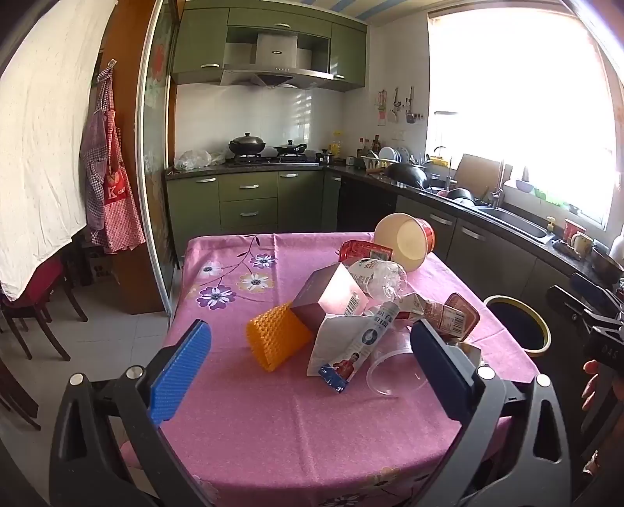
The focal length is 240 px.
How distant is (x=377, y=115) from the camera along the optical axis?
74.69 inches

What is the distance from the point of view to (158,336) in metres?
1.120

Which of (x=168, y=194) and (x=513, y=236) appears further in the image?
(x=168, y=194)

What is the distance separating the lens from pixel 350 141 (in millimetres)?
2220

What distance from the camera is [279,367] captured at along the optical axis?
0.927 feet

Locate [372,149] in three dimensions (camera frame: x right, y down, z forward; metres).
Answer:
(0.557, -0.942, 1.935)

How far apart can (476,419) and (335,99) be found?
2.735m

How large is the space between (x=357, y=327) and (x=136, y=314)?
1.578 m

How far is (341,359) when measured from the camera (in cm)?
26.0

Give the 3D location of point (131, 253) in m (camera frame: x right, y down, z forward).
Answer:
(-0.997, -0.011, 1.074)

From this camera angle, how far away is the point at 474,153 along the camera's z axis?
124.4 centimetres

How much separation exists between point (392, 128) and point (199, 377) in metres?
2.165

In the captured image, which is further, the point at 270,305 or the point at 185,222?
the point at 185,222

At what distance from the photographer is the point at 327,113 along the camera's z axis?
2203mm

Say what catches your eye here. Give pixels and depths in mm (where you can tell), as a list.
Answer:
- orange ridged cup (275, 337): 275 mm
- white milk carton (347, 351): 262 mm
- crushed water bottle (376, 275)
- red chair (35, 289)
- pink tablecloth (273, 421): 211 mm
- clear plastic cup (394, 371)

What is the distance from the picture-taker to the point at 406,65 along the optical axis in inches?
56.62

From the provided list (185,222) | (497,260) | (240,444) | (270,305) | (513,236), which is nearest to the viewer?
(240,444)

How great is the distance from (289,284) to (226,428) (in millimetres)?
295
